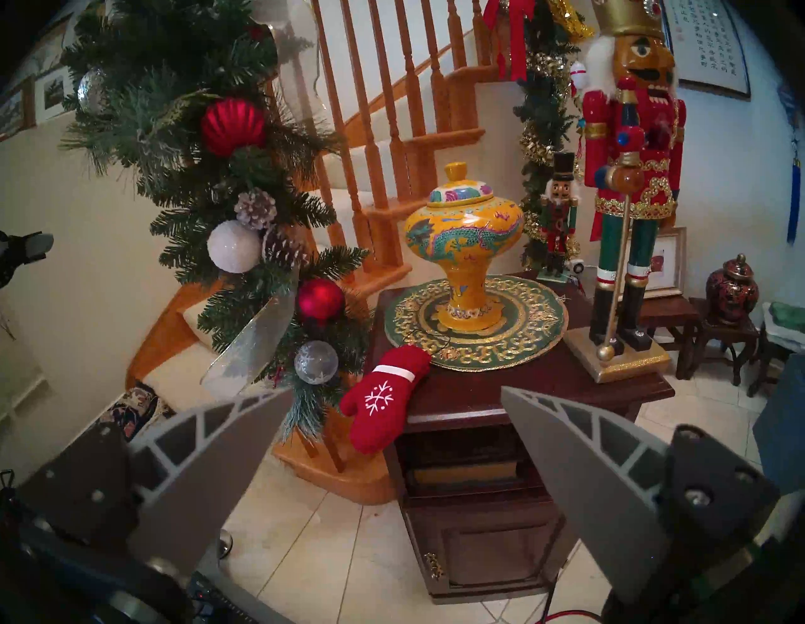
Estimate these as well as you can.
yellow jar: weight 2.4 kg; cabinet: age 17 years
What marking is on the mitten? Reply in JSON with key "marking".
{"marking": "white snowflake"}
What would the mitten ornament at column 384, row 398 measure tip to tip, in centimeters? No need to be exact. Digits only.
12
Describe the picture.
Gripper jaws reach toward a dark wooden cabinet holding a yellow lidded jar, a red mitten and nutcracker figures, with a decorated garland and a wooden staircase nearby.
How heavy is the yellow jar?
The yellow jar weighs 2.4 kg.
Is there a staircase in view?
Yes, there is.
